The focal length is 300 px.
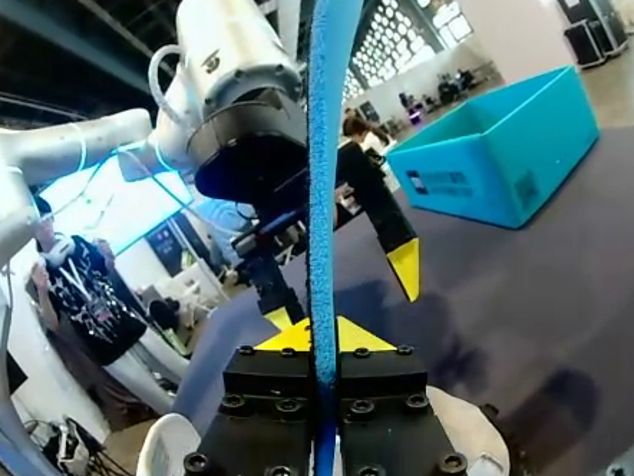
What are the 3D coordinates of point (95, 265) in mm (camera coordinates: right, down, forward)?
(-1240, 191, 1358)

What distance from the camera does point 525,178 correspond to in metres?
0.329

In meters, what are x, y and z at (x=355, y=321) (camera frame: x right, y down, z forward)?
(0.054, 0.123, 0.425)

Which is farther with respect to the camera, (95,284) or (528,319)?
(95,284)

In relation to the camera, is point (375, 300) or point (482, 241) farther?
point (375, 300)

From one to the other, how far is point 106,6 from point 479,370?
661.8 cm

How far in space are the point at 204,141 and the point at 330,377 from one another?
0.458ft

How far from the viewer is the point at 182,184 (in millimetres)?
1773

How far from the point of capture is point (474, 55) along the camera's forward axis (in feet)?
16.862

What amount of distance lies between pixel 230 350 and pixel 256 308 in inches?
6.05

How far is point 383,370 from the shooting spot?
0.256 feet

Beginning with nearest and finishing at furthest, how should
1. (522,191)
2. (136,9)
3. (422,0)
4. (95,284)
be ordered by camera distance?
(522,191), (95,284), (136,9), (422,0)

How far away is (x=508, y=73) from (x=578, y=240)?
6.275 m

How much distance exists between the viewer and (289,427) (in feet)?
0.212

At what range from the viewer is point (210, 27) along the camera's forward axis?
217 millimetres

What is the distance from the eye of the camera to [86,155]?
428 millimetres

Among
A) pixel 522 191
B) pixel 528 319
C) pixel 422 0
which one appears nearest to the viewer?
pixel 528 319

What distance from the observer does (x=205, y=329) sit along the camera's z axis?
795 mm

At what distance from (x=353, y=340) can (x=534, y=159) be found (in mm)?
390

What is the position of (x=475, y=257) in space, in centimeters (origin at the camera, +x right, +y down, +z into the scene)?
(21.3, 3.0, 36.8)

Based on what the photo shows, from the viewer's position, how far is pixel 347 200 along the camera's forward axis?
1.517 m

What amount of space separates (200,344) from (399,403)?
0.747 m

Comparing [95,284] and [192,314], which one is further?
[192,314]
